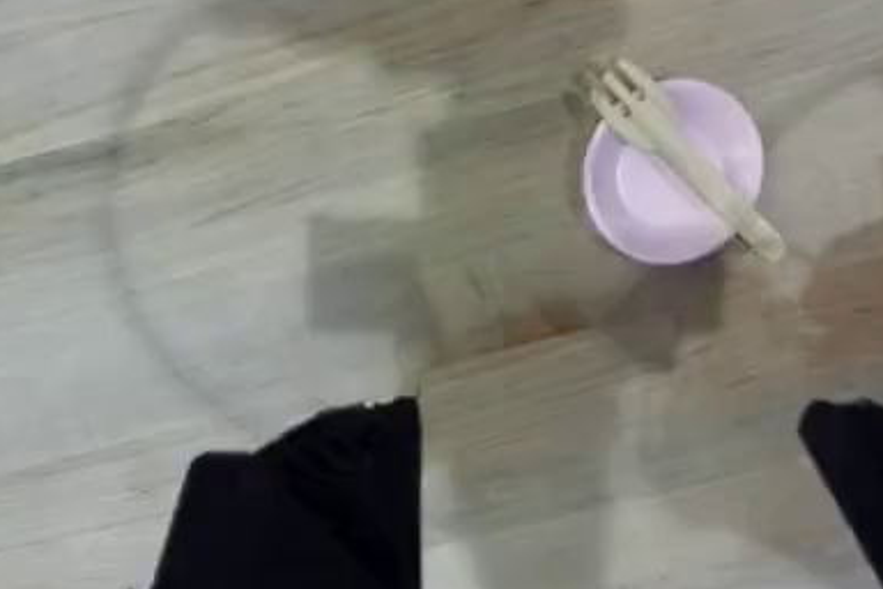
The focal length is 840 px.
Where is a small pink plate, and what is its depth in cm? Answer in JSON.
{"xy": [656, 224], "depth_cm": 37.9}
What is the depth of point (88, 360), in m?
0.39
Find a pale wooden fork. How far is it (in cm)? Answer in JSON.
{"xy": [626, 97], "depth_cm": 35.3}
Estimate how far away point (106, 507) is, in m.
0.41
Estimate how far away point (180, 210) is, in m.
0.38
